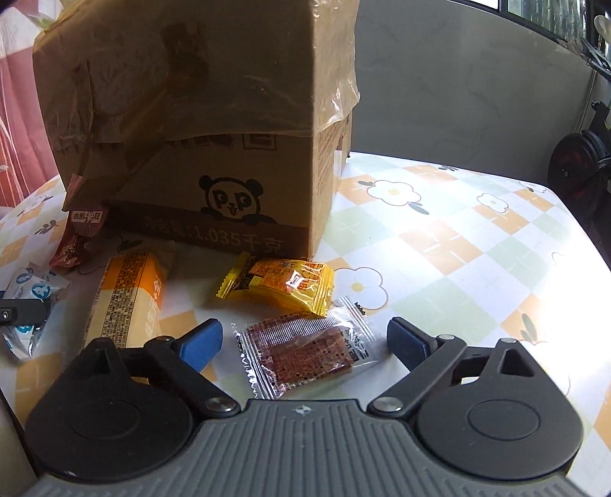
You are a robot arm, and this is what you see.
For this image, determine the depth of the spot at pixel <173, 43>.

The camera is 11.4 cm from the spot at pixel <173, 43>.

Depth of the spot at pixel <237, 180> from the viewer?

It's about 16.8 cm away.

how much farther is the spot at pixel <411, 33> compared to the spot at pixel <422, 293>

About 77.1 cm.

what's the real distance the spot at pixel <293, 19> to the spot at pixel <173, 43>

Looks like 7.0 cm.

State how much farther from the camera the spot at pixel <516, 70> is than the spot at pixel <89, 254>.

I'd say 68.6 cm.

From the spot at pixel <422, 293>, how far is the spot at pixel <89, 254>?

approx 29.1 cm

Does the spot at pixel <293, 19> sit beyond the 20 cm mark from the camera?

No.

